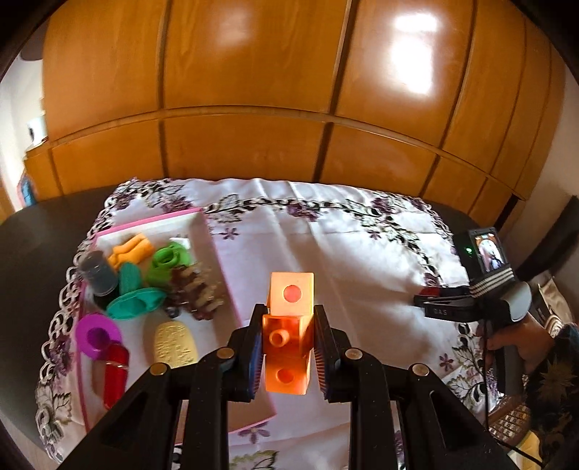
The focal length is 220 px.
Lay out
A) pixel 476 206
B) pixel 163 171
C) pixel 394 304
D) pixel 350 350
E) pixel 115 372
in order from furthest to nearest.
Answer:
pixel 476 206 > pixel 163 171 > pixel 394 304 > pixel 115 372 > pixel 350 350

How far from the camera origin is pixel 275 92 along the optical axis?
383 mm

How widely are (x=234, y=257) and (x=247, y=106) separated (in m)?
0.335

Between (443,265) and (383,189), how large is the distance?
1.056 ft

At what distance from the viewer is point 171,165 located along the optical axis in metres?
0.454

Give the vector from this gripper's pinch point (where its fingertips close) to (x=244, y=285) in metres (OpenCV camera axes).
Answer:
(-0.054, 0.006, 0.144)

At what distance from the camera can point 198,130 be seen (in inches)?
16.24

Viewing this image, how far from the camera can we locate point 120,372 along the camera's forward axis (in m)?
0.148

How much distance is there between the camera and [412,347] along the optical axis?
0.792 ft

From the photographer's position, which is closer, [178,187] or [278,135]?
[178,187]

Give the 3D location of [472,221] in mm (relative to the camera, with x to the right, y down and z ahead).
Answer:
(665, -111, 592)

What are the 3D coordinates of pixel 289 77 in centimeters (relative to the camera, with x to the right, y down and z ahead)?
(0.3, -37.0, 36.3)

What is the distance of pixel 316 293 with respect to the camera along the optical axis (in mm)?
286

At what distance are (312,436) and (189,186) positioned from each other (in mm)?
471

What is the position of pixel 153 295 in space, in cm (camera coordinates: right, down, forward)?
(-14.7, 4.7, 20.9)

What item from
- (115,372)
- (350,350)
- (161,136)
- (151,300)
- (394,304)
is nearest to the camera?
(350,350)

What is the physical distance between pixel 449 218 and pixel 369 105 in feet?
1.337

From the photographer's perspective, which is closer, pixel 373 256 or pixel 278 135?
pixel 373 256

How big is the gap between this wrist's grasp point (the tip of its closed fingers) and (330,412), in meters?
0.138

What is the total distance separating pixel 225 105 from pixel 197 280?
1.276ft

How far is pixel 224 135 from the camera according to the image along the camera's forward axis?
436 millimetres

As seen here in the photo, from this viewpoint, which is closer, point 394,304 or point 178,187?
point 394,304

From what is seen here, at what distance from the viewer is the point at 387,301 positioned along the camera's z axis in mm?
295

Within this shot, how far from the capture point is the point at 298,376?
0.341 feet

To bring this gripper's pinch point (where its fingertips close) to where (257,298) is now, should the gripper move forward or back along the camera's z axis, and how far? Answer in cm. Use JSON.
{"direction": "forward", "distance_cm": 13.4}

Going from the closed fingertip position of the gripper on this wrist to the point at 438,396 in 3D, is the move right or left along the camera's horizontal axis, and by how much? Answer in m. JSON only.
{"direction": "right", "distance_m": 0.048}

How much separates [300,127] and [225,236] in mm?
317
